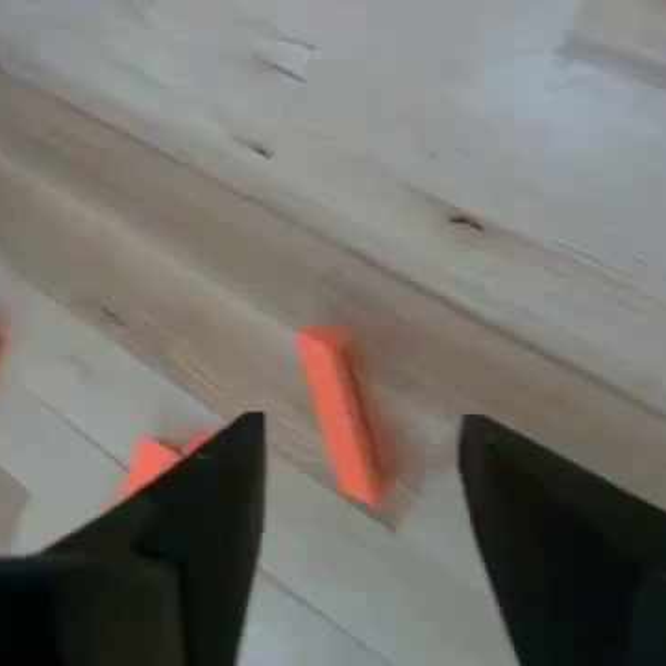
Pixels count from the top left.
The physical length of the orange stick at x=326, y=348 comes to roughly 6 cm.
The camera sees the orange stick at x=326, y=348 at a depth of 20 cm.
